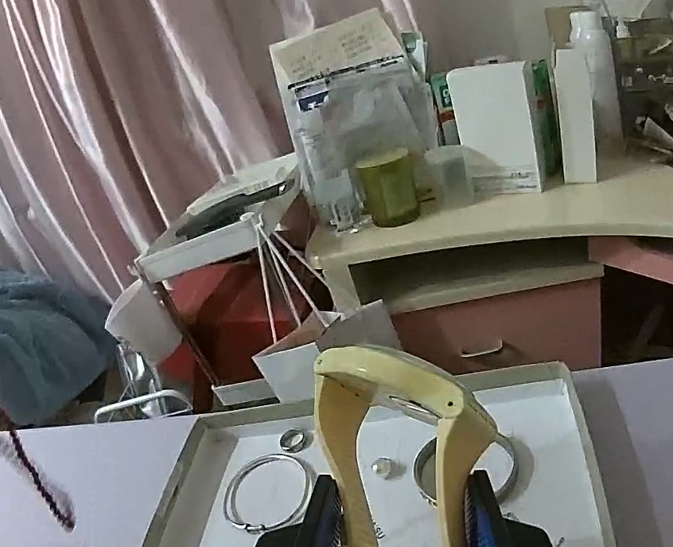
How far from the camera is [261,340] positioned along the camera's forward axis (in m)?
0.728

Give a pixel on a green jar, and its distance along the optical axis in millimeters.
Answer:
(389, 190), 661 millimeters

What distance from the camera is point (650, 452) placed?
0.799 feet

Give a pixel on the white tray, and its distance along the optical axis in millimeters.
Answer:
(588, 453), 244 millimeters

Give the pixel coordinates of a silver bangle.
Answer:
[266, 502]

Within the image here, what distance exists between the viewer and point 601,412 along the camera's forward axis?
28.7cm

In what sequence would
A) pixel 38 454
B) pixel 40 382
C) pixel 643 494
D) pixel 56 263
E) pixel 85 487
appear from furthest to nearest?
pixel 56 263, pixel 40 382, pixel 38 454, pixel 85 487, pixel 643 494

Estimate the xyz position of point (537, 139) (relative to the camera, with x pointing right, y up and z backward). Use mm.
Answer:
(270, 196, -628)

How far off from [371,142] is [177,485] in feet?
1.697

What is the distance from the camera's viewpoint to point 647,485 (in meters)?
0.226

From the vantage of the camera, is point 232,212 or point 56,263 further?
point 56,263

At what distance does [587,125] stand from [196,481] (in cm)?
63.8

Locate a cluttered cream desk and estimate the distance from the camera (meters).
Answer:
[643, 206], 0.544 meters

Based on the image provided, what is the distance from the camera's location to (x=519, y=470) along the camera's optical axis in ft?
0.889

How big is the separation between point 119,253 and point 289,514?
3.201ft

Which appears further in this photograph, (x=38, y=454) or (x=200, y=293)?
(x=200, y=293)

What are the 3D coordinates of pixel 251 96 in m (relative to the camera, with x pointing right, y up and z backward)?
(-0.174, 0.355, -0.930)

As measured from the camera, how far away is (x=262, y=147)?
96.9cm

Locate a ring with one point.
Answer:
[295, 439]

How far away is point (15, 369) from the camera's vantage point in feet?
2.890

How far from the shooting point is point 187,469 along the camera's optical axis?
1.171ft

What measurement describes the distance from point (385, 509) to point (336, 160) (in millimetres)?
491

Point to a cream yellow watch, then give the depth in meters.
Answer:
(405, 485), 0.294 meters
